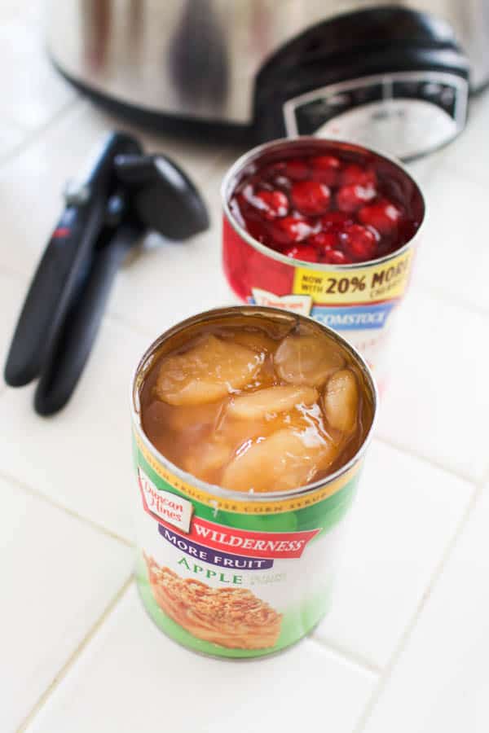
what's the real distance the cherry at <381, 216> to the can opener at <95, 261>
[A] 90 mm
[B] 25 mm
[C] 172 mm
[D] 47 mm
[C]

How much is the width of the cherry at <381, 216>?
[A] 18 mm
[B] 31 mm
[A]

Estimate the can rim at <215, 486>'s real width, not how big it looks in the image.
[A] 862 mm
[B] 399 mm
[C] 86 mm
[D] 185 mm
[C]

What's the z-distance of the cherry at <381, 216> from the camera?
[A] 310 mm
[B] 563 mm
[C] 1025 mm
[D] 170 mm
[B]

